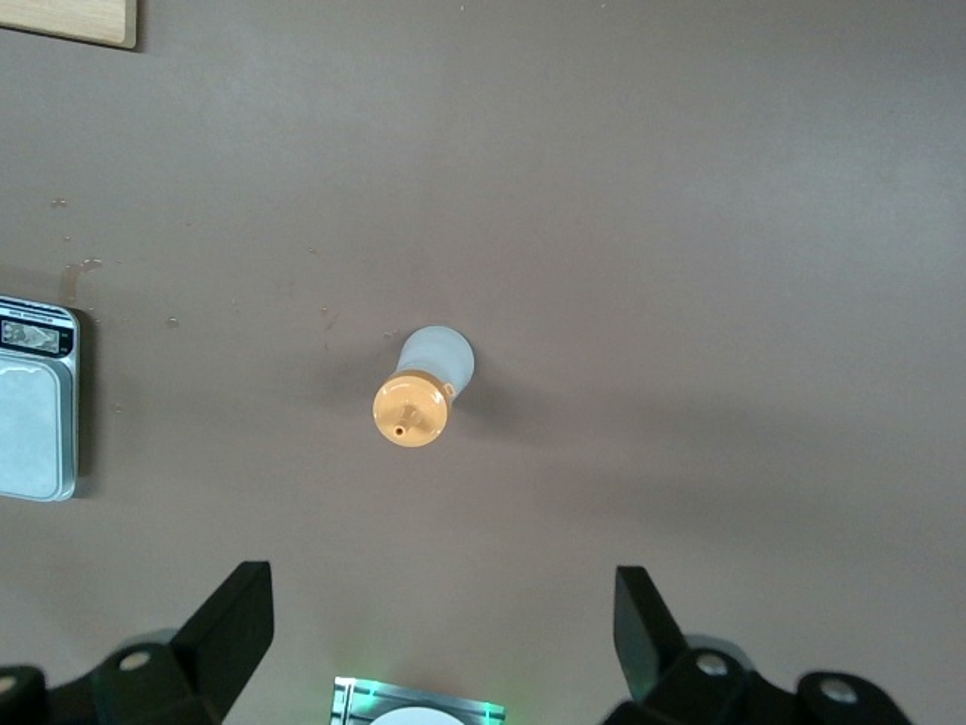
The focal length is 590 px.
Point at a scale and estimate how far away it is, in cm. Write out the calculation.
Pixel: (38, 333)
Edge pixels: (39, 302), (39, 500)
Apparent span = 500 - 302 = 198 px
True span: about 19.7 cm
Distance from the camera = focal length * true span / apparent span = 590 * 19.7 / 198 = 58.7 cm
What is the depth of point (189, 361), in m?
0.574
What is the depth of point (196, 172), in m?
0.530
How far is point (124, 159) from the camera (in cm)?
53.0
